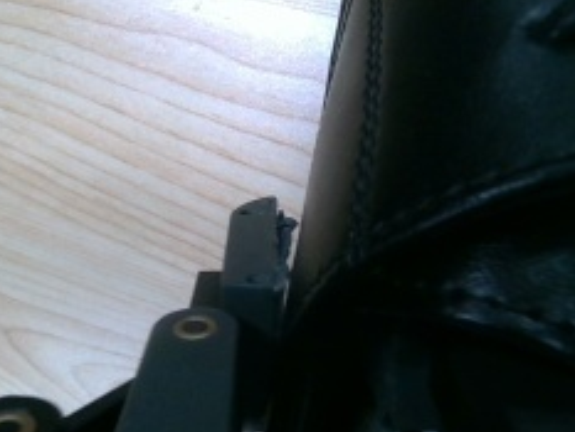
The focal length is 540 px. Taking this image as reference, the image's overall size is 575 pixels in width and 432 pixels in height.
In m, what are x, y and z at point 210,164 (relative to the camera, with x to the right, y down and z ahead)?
(-0.024, -0.016, 0.164)

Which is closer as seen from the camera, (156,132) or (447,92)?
(447,92)

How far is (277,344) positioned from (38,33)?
157 millimetres

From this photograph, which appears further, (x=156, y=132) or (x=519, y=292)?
(x=156, y=132)

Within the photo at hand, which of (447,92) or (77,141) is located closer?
(447,92)

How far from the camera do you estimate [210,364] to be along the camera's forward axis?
68 millimetres

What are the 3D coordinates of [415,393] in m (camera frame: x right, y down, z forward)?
(0.018, 0.025, 0.076)

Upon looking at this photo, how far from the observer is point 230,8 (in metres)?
0.16

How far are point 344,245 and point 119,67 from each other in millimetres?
135

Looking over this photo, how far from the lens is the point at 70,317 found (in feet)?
0.58

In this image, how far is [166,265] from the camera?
168mm

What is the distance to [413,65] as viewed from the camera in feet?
0.22

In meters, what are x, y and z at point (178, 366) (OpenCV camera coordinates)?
(-0.014, 0.019, 0.067)

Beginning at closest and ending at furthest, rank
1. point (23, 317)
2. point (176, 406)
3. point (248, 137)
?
point (176, 406) → point (248, 137) → point (23, 317)

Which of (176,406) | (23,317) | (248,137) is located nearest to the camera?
(176,406)

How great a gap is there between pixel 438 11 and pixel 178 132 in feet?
0.38

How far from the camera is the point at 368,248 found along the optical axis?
6.4 centimetres

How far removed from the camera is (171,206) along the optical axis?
168mm

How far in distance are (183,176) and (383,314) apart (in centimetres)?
10.7

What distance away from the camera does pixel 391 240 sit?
64 mm

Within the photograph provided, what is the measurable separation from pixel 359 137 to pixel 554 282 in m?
0.03

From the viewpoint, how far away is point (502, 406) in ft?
0.19

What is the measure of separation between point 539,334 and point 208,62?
0.13 m
